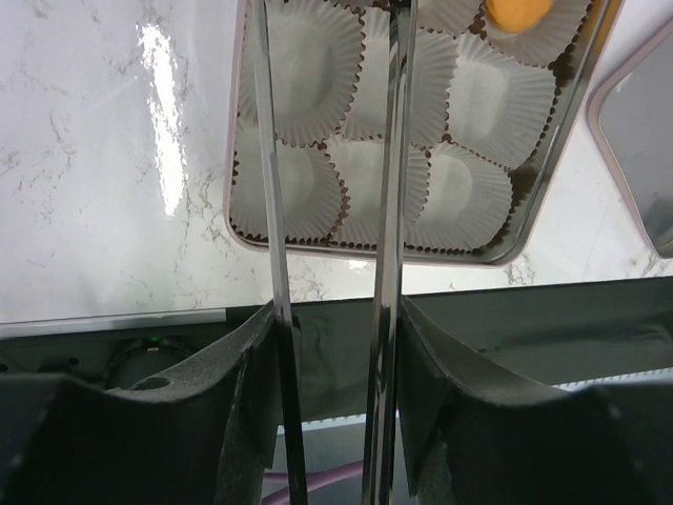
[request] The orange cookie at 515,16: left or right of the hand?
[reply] Going by the photo, right.
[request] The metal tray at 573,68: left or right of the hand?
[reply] Going by the photo, right.
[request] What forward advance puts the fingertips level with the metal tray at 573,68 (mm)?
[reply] It's 145 mm.
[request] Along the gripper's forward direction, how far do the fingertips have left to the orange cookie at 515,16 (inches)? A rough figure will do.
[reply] It's 6 in.
